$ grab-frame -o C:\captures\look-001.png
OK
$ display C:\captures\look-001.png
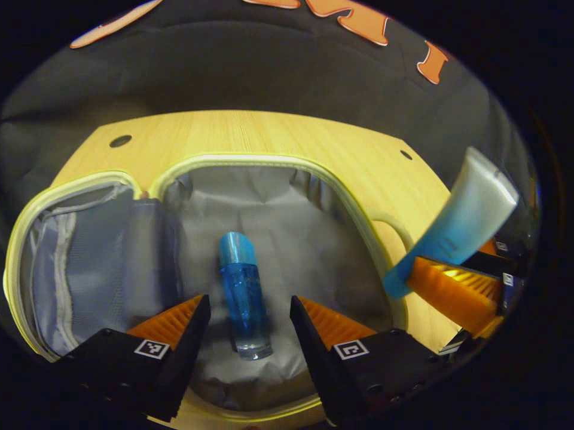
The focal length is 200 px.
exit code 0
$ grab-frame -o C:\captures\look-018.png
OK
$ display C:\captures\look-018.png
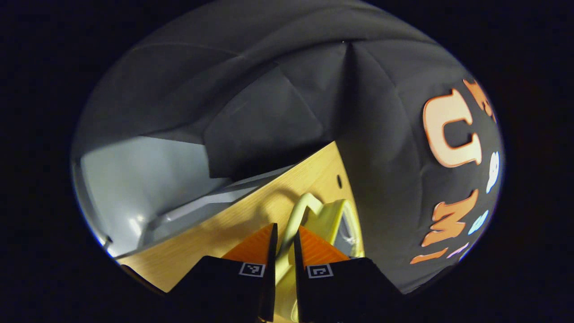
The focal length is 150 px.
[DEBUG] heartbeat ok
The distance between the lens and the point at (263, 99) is 0.59 m.
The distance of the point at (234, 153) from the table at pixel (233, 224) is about 0.64 m.
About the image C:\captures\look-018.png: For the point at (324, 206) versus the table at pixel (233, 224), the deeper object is the point at (324, 206).
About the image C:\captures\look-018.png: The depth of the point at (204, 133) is 0.69 m.
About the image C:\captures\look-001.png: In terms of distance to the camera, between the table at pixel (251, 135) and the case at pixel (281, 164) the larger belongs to the table.
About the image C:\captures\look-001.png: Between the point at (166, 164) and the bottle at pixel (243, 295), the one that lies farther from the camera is the point at (166, 164).
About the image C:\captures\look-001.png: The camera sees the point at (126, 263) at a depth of 0.11 m.
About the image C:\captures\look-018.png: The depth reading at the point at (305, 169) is 0.29 m.
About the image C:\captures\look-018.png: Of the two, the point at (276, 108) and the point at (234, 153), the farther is the point at (234, 153).
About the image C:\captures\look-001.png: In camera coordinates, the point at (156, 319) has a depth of 0.08 m.
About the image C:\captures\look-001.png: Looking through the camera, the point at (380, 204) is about 0.34 m away.
